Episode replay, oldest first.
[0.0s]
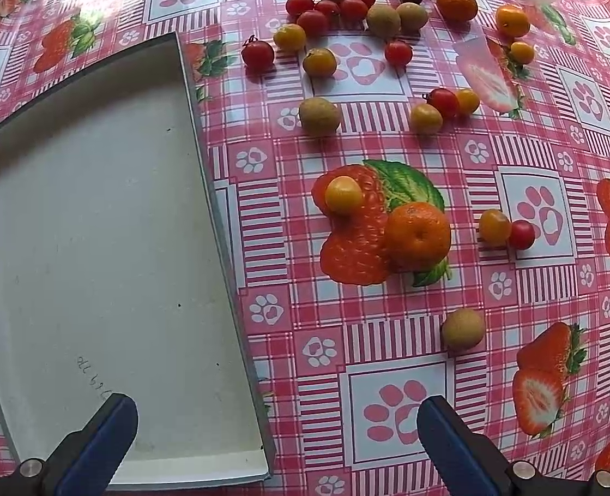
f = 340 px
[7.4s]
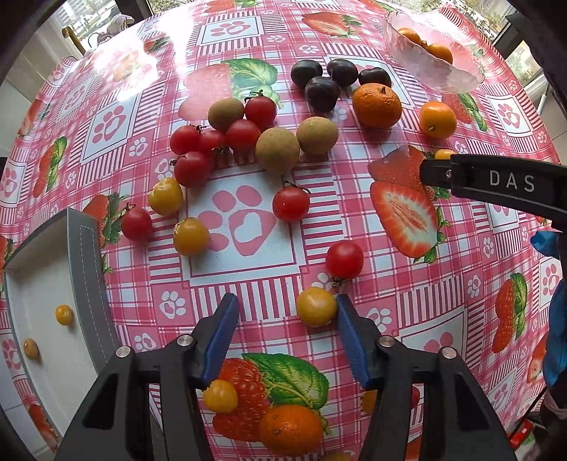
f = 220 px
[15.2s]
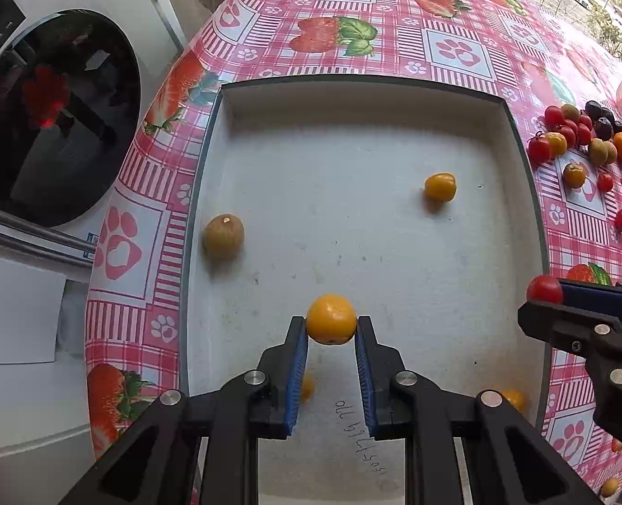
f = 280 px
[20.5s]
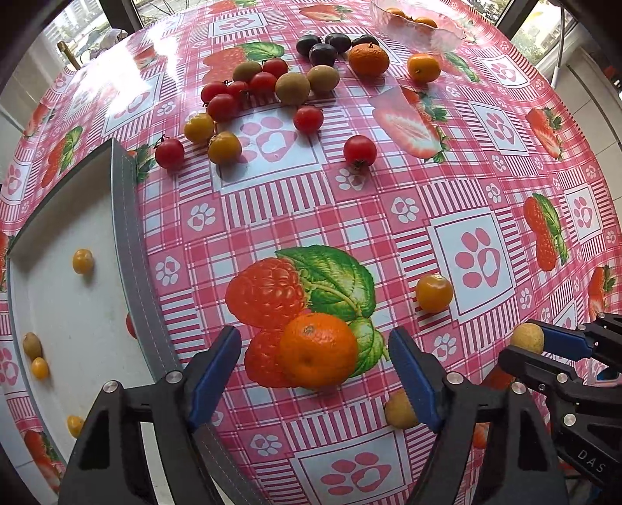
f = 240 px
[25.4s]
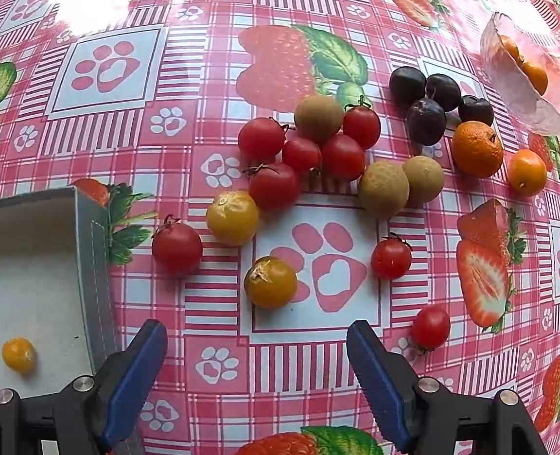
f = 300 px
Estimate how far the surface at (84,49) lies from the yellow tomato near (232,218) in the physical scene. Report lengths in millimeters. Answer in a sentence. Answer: I'd say 171 millimeters.
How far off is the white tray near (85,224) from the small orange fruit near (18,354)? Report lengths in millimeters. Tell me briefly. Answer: Roughly 79 millimeters in a straight line.
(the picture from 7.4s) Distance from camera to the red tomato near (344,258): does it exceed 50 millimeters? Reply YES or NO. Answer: YES
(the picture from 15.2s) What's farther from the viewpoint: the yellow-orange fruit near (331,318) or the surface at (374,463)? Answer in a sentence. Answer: The surface at (374,463) lies farther out.
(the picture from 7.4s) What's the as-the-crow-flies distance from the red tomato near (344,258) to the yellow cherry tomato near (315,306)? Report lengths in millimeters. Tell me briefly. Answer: 29 millimeters or so.
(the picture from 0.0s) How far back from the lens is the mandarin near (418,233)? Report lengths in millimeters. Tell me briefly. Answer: About 176 millimeters from the camera.
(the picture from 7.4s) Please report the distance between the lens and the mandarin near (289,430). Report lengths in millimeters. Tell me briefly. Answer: Roughly 89 millimeters.
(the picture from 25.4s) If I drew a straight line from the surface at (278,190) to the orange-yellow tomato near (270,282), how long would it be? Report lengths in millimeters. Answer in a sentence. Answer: It's about 40 millimeters.
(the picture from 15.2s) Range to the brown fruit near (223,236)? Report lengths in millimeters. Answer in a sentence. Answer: The camera is 156 millimeters from the brown fruit near (223,236).
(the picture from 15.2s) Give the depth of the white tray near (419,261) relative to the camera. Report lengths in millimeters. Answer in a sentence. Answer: That's 164 millimeters.
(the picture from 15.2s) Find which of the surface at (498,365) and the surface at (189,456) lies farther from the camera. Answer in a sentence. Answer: The surface at (498,365) is further.
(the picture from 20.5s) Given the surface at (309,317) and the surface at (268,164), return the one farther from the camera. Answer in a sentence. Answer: It's the surface at (268,164).
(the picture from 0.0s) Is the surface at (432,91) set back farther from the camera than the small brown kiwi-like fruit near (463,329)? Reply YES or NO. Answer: YES
